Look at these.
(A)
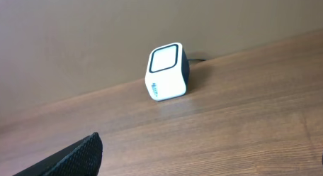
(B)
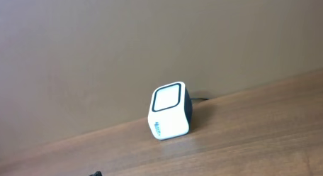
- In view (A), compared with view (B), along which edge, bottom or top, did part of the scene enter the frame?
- Bottom.
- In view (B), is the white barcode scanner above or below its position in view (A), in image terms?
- Below.
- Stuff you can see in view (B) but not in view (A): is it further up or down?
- Up.
